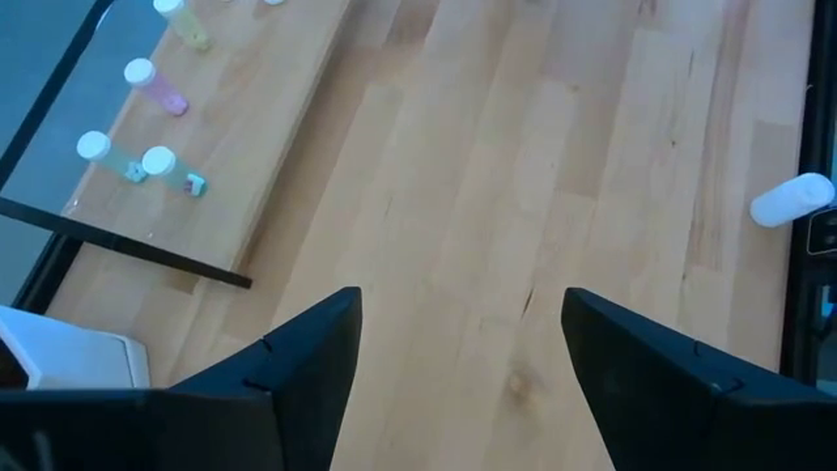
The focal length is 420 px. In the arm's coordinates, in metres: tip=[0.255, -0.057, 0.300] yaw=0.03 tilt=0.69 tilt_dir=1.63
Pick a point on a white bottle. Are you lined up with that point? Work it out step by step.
White bottle: at (803, 194)
Spot straight below the gripper: (441, 370)
Gap right in the picture ≈ 0.318 m
Gap up in the picture ≈ 0.143 m
Picture right, in the arm's axes = (cos(yaw), sin(yaw)) = (cos(0.03), sin(0.03)) = (1.000, 0.030)
Picture up, in the arm's axes = (-sin(yaw), cos(yaw)) = (-0.030, 1.000)
Move = gap right * picture right + gap up * picture up = 0.318 * (1.000, 0.030) + 0.143 * (-0.030, 1.000) = (0.314, 0.153) m
Goal = tip + move = (0.255, -0.057) + (0.314, 0.153) = (0.569, 0.096) m
Distance to move = sqrt(0.314^2 + 0.153^2) = 0.349 m
Lined up (within 0.02 m)? 0.349 >= 0.02, so no
